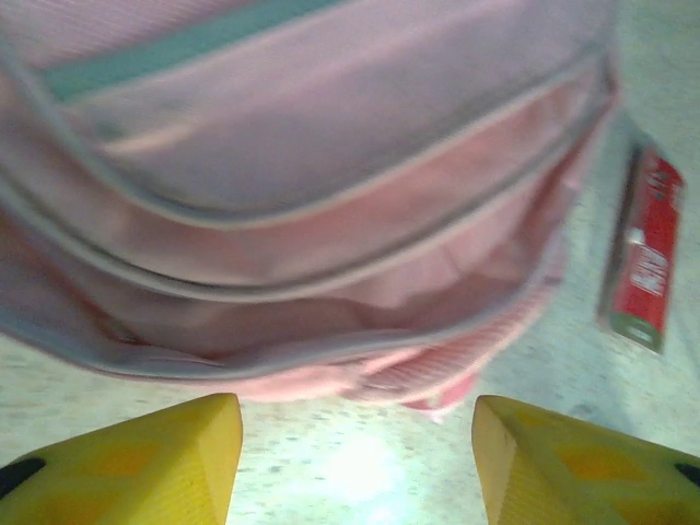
(1) Please tell me the depth of the spot at pixel (224, 42) as seen from the camera.
(A) 121 mm
(B) 58 mm
Solution: (A) 121 mm
(2) What depth would a depth sensor at the camera report for the spot at pixel (692, 147)?
(A) 402 mm
(B) 676 mm
Solution: (A) 402 mm
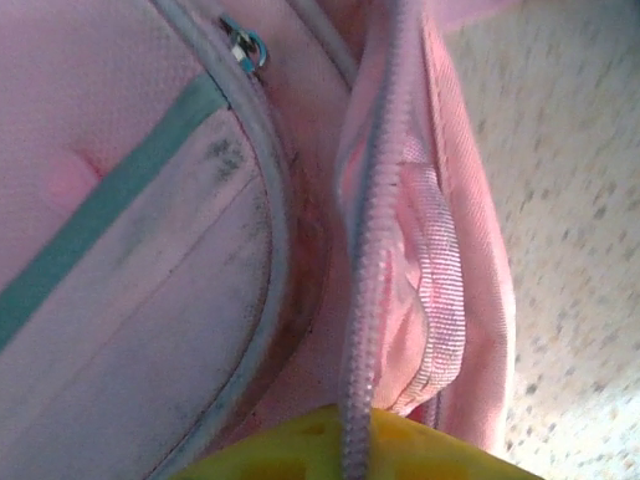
(3) Please tell me the depth of the spot at pixel (573, 292) as seen from the camera.
(A) 84 mm
(B) 174 mm
Solution: (B) 174 mm
(4) What depth would a depth sensor at the camera report for the spot at pixel (515, 433)?
(A) 356 mm
(B) 176 mm
Solution: (B) 176 mm
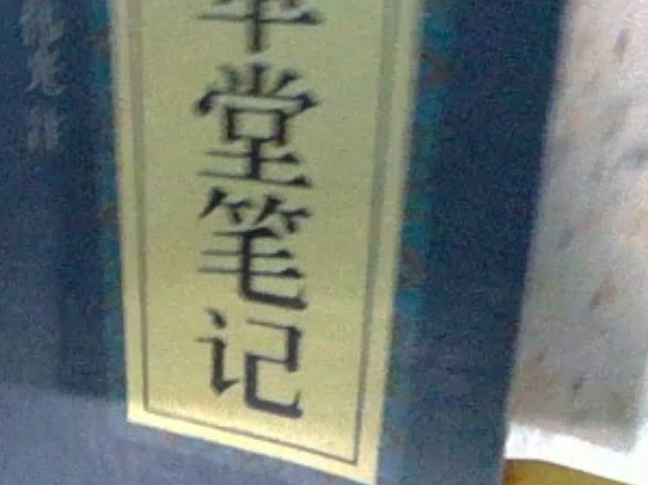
(5) Please tell me the depth of the spot at pixel (337, 245) as seen from the camera.
(A) 84 mm
(B) 138 mm
Solution: (A) 84 mm
(6) What depth would a depth sensor at the camera report for the spot at pixel (389, 304)?
(A) 86 mm
(B) 22 mm
(C) 43 mm
Solution: (A) 86 mm
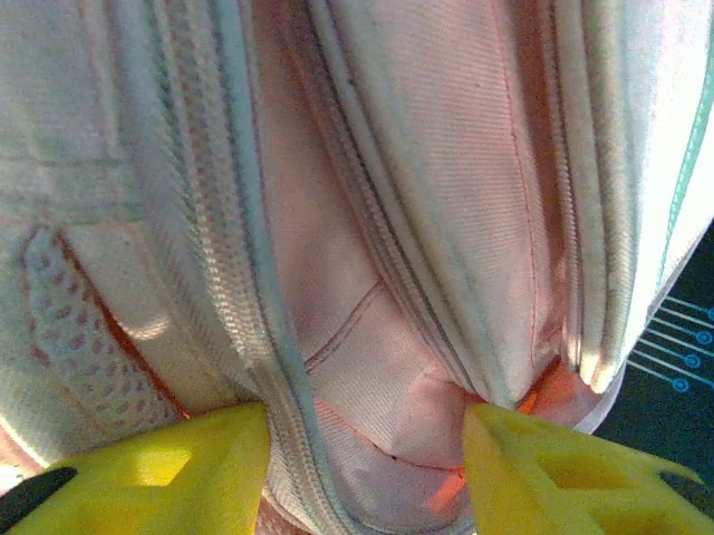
(7) Please tell me the depth of the spot at pixel (630, 217) as seen from the camera.
(A) 571 mm
(B) 162 mm
(C) 86 mm
(D) 304 mm
Solution: (C) 86 mm
(8) What depth would a depth sensor at the camera report for the spot at pixel (270, 380)?
(A) 146 mm
(B) 75 mm
Solution: (B) 75 mm
